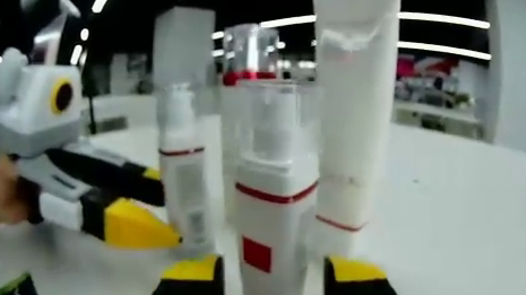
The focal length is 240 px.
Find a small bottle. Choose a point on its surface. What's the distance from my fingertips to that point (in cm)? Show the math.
Where the fingertips would meet: pixel (296, 252), depth ≈ 12.8 cm
Small bottle: pixel (277, 171), depth ≈ 8.1 cm
Forward = object depth − fingertip depth = 8.1 − 12.8 = -4.7 cm
Right of the fingertips ≈ -1.1 cm
Down from the fingertips ≈ -5.0 cm
Distance = √(forward² + right² + down²) = √((-4.7)² + (-1.1)² + (-5.0)²) = 6.9 cm
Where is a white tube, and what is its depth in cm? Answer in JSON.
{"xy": [359, 24], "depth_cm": 11.8}
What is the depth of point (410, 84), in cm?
366.0
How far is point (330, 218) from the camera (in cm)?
15.0
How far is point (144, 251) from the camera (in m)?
0.15
